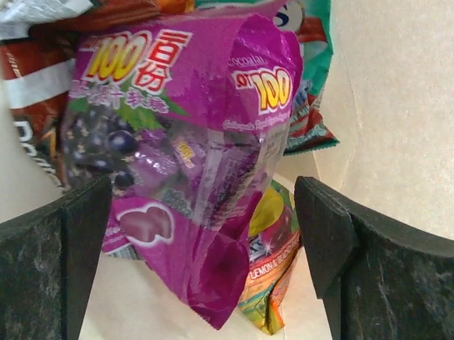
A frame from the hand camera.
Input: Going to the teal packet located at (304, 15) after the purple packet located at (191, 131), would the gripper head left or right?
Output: right
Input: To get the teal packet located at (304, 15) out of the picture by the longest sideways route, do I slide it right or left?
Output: left
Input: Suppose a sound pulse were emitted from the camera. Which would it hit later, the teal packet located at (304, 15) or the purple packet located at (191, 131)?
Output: the teal packet
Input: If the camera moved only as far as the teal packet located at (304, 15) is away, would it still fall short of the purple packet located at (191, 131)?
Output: no
